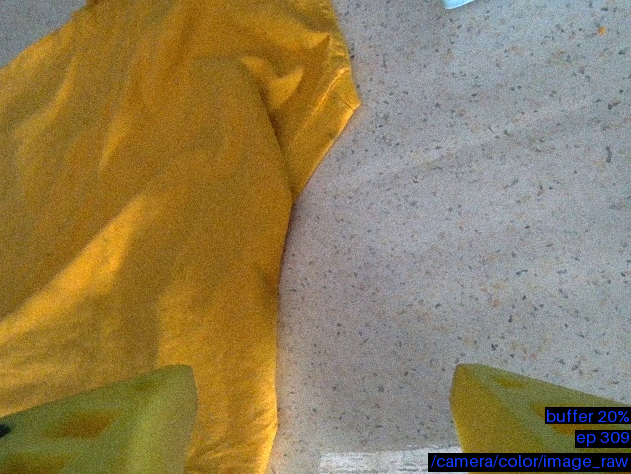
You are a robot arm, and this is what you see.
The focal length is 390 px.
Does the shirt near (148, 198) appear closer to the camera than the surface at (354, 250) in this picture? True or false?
False
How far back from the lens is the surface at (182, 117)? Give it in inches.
11.5 inches, roughly.
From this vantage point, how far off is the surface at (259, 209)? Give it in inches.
I'd say 9.9 inches.
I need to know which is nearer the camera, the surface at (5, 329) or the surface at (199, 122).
The surface at (199, 122) is closer.
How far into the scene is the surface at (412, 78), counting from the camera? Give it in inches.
The surface at (412, 78) sits about 8.9 inches away.
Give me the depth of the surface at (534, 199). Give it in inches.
Close to 7.7 inches.
